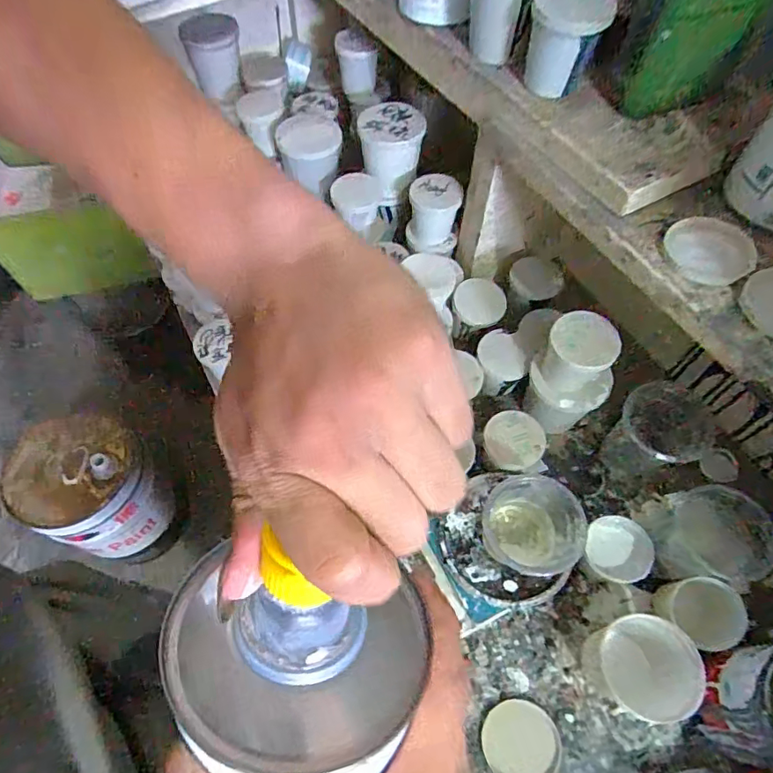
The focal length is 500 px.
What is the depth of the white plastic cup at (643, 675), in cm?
52.4
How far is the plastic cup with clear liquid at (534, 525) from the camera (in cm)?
53.7
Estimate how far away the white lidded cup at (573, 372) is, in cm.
57.8
